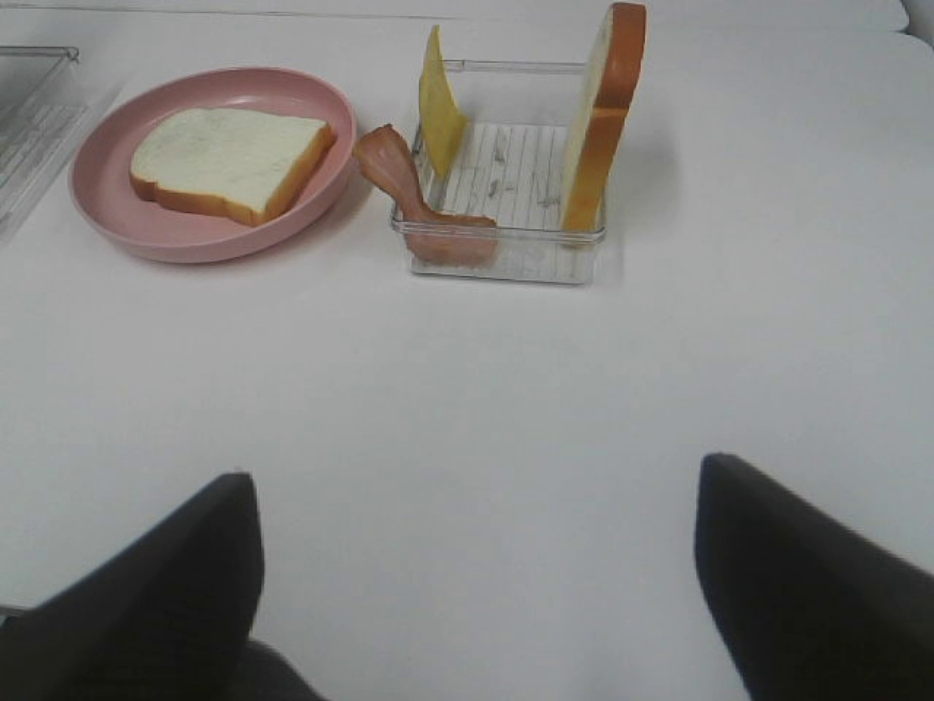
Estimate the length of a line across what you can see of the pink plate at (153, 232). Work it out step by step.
Real size ≈ 19.9 cm
Edges: (75, 201), (355, 131)
Size in the image = sqrt((355 - 75)^2 + (201 - 131)^2) = 289 px
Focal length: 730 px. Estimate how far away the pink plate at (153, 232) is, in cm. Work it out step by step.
Depth = focal length * real size / size in the image = 730 * 19.9 / 289 = 50.3 cm
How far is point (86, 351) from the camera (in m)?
0.452
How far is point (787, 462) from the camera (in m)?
0.382
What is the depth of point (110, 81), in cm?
64.7
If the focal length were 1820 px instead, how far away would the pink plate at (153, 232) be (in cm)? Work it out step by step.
Depth = focal length * real size / size in the image = 1820 * 19.9 / 289 = 125.3 cm
